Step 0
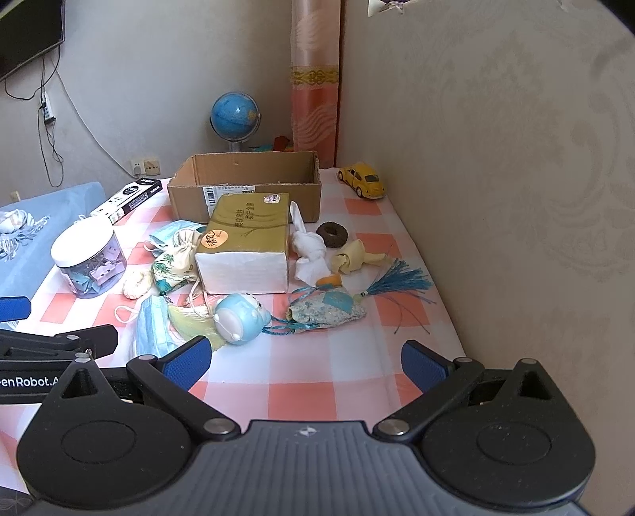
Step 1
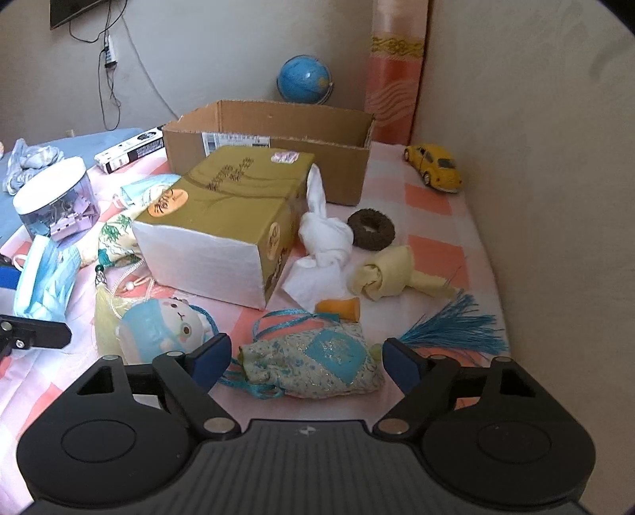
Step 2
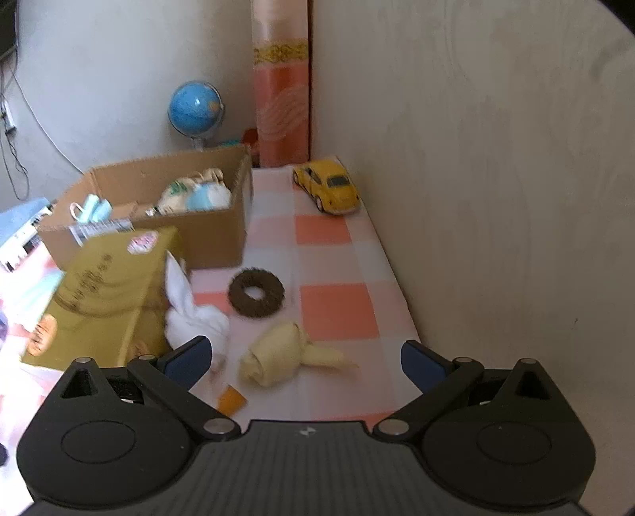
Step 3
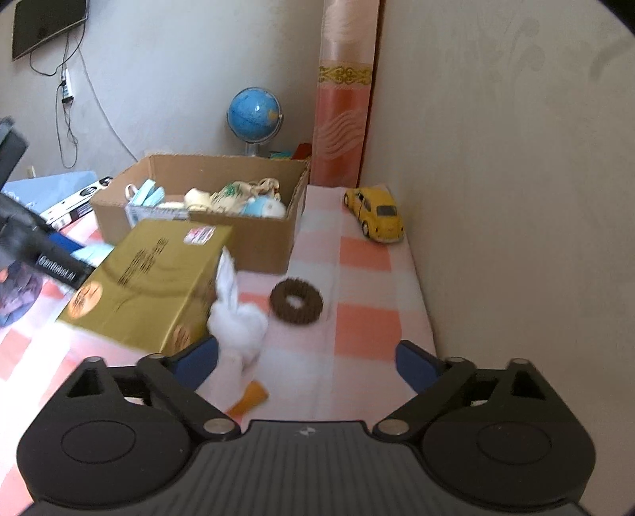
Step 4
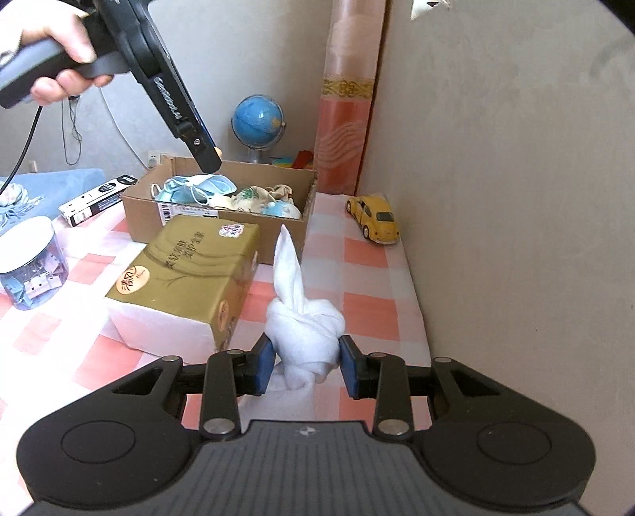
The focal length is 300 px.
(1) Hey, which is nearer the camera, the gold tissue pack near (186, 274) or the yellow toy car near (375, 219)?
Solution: The gold tissue pack.
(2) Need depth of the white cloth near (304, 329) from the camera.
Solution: 0.127 m.
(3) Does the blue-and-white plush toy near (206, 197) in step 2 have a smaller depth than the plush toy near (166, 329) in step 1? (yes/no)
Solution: No.
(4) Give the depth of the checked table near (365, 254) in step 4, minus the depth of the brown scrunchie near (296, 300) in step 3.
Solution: 0.119 m.
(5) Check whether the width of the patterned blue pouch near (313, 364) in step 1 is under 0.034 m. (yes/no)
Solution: No.
